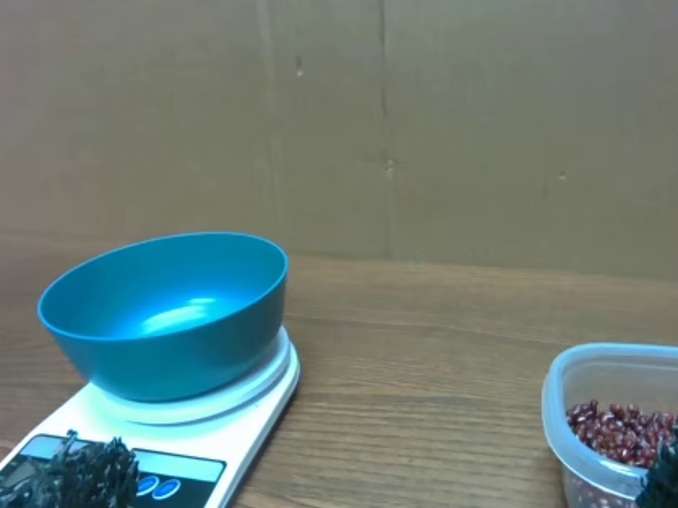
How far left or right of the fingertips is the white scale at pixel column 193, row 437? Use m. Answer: Left by 0.13 metres
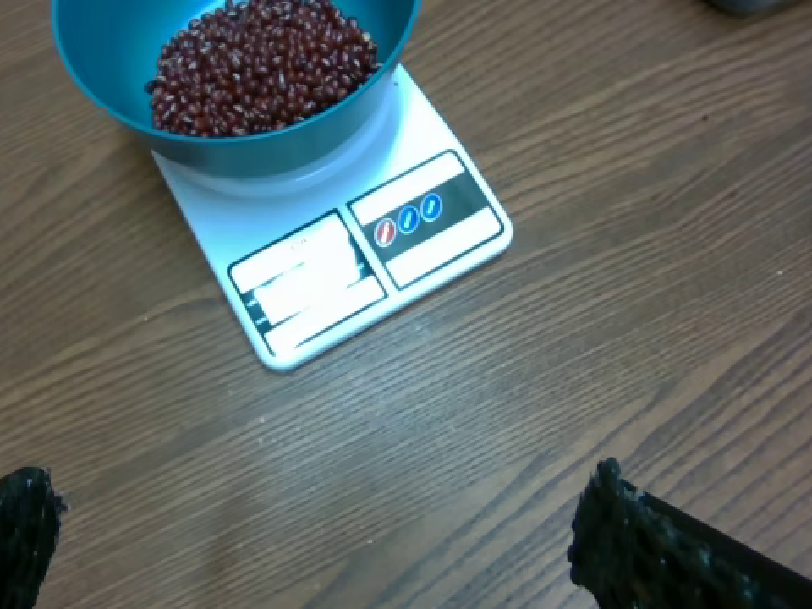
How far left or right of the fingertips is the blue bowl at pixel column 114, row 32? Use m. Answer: Left by 0.11 metres
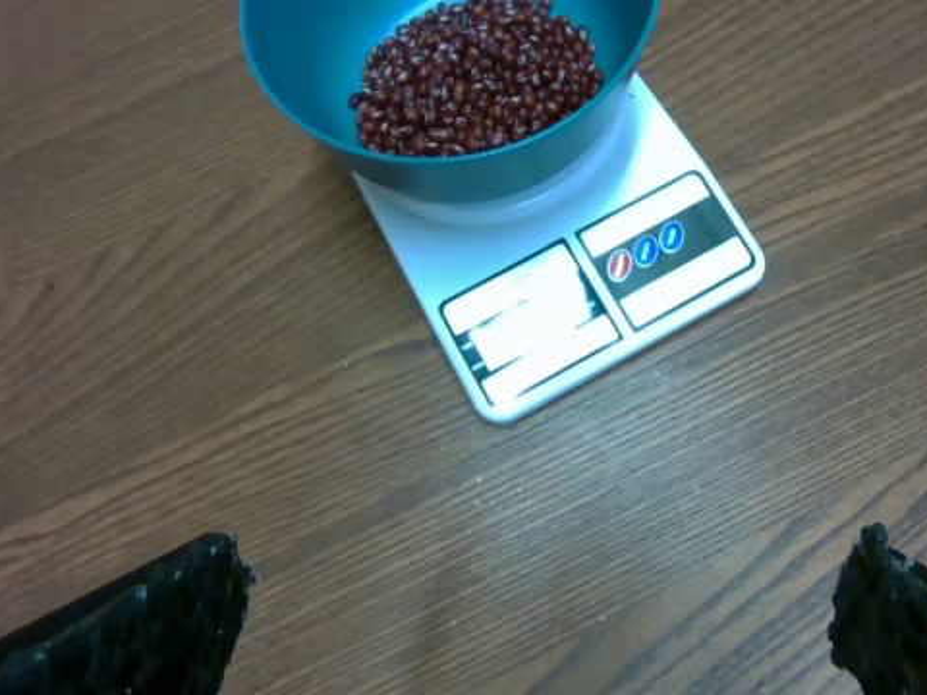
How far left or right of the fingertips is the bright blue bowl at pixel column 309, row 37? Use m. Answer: Left by 0.11 metres
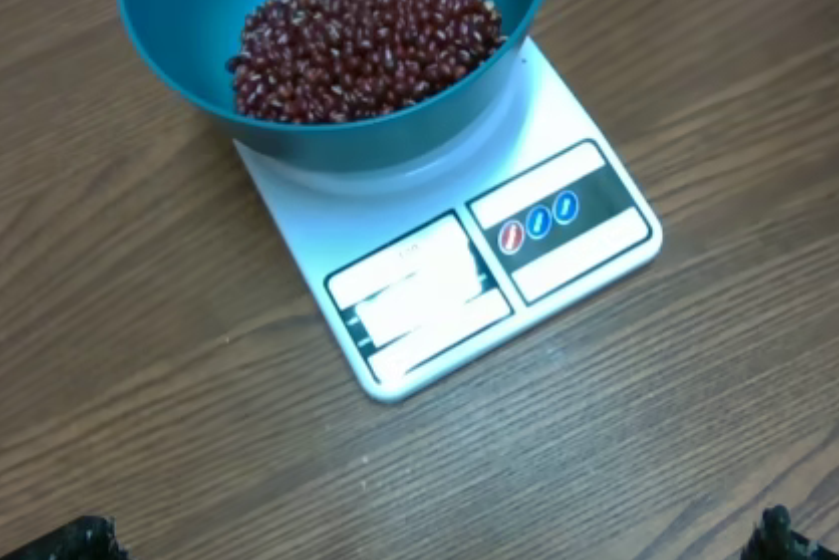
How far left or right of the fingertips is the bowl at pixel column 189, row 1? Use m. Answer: Left by 0.11 metres
